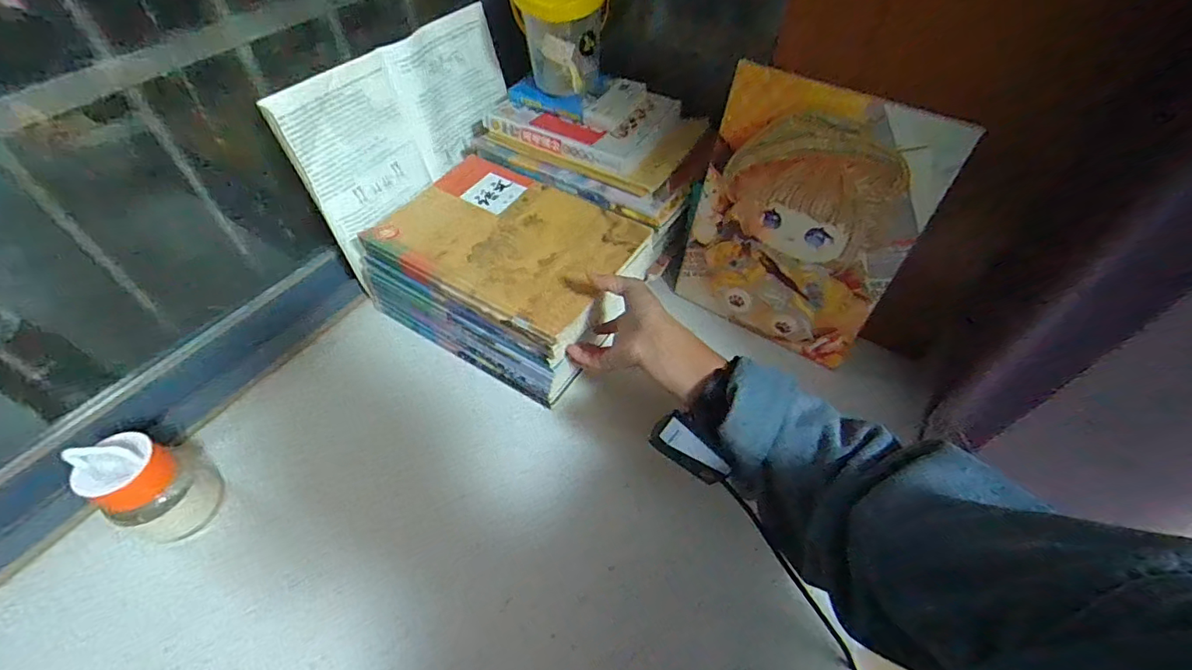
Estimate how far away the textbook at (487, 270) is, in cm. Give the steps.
Edge pixels: (359, 239), (652, 231)
True size ≈ 36.3 cm
Size in pixels = sqrt((652 - 359)^2 + (239 - 231)^2) = 293 px
Focal length ≈ 510 px
Depth = focal length * true size / size in pixels = 510 * 36.3 / 293 = 63.2 cm
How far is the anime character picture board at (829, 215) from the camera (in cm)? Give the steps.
Edge pixels: (865, 93), (788, 349)
True size ≈ 30.0 cm
Size in pixels = sqrt((865 - 788)^2 + (349 - 93)^2) = 267 px
Depth = focal length * true size / size in pixels = 510 * 30.0 / 267 = 57.3 cm
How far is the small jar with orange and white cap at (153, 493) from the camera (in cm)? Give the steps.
Edge pixels: (61, 457), (225, 493)
True size ≈ 15.9 cm
Size in pixels = sqrt((225 - 61)^2 + (493 - 457)^2) = 168 px
Depth = focal length * true size / size in pixels = 510 * 15.9 / 168 = 48.3 cm
